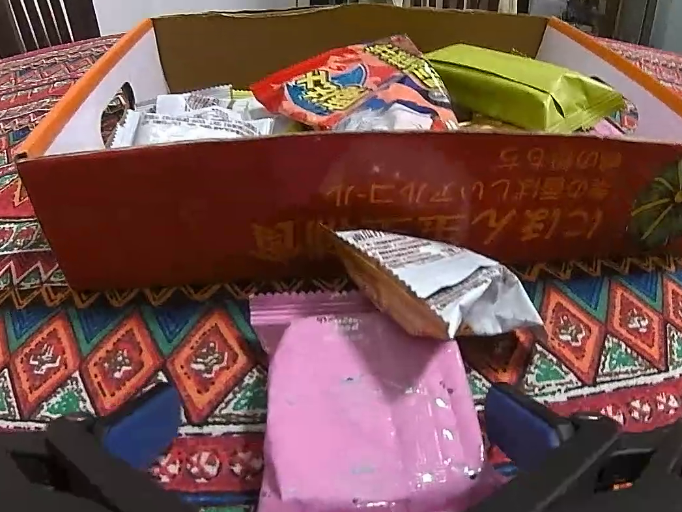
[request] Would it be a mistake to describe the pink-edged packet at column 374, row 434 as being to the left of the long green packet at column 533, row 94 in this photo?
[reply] No
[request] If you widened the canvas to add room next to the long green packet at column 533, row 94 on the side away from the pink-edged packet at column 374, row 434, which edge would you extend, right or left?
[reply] Right
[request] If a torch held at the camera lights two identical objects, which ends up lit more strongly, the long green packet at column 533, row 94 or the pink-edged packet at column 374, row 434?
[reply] The pink-edged packet
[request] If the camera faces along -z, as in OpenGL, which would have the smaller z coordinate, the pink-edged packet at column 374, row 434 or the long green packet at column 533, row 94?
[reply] The long green packet
